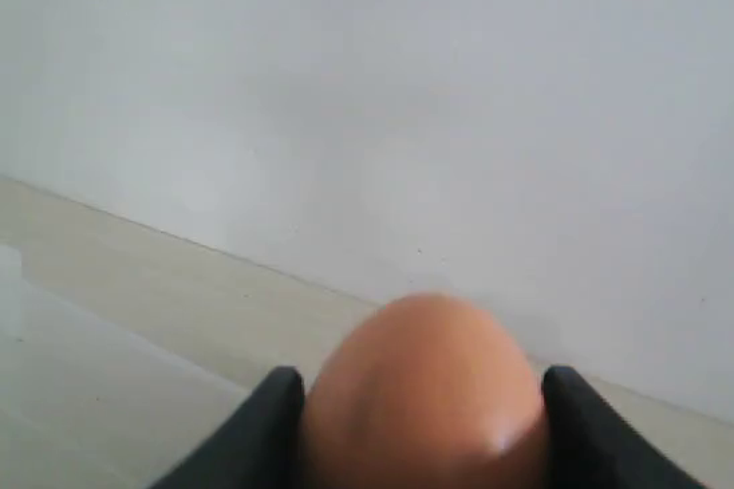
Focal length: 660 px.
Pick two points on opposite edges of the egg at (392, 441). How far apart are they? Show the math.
Actual size ≈ 3.9 cm
Edge pixels: (299, 441), (548, 441)
Size in pixels = 548 − 299 = 249 px
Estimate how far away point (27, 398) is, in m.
0.423
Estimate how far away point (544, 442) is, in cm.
10.4
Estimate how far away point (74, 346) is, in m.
0.476
